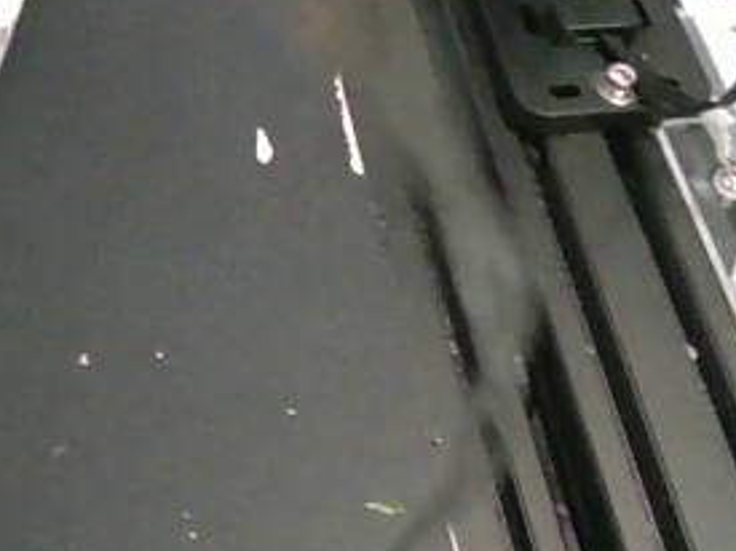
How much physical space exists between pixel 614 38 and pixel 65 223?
194 mm

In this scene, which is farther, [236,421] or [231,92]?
[231,92]

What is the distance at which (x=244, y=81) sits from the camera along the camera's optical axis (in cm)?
36.3

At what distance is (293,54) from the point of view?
374 mm

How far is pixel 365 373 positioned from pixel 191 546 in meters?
0.072

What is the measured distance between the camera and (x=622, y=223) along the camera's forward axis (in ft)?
1.130

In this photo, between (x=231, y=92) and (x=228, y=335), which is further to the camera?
(x=231, y=92)

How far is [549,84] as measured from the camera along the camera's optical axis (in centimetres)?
36.1

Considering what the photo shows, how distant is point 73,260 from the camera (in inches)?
12.28

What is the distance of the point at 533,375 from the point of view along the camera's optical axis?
0.310 m

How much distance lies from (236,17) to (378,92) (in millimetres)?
59

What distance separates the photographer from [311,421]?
0.951 ft

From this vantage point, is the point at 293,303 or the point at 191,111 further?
the point at 191,111

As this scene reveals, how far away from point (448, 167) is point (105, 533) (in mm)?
165

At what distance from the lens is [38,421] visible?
0.279 m

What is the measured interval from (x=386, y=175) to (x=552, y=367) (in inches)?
3.32

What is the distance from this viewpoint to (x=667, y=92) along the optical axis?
14.36 inches

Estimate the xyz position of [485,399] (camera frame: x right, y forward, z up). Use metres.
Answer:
(0.033, 0.302, -0.036)

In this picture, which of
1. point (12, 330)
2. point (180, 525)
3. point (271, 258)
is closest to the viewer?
point (180, 525)

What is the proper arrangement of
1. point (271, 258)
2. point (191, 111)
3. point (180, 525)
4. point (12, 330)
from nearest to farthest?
point (180, 525)
point (12, 330)
point (271, 258)
point (191, 111)

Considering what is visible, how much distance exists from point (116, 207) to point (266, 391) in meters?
0.080

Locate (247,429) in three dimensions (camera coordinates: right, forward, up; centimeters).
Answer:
(-3.3, 28.5, -4.2)

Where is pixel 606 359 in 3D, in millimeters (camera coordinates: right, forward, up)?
(71, 318, -26)
